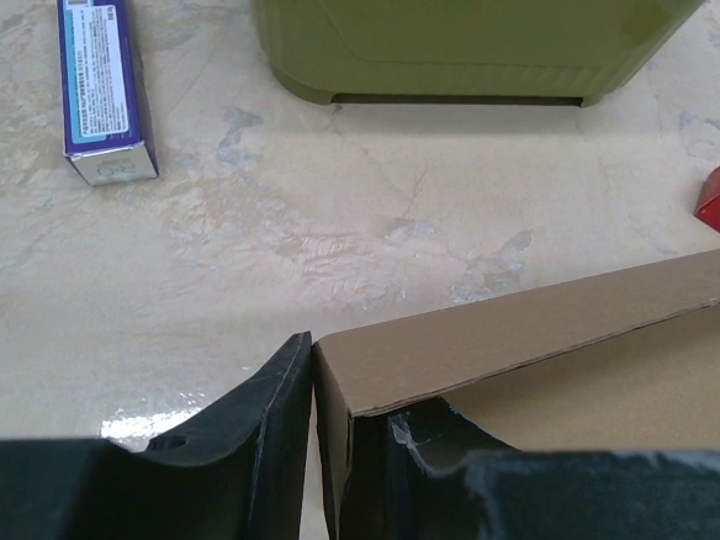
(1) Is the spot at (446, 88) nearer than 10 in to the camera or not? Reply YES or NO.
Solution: NO
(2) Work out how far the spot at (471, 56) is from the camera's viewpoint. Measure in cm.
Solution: 35.6 cm
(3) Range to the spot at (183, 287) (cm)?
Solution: 32.7 cm
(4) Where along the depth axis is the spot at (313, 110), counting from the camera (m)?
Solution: 0.402 m
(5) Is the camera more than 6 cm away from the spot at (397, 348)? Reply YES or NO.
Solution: YES
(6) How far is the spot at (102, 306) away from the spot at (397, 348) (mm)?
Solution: 268 mm
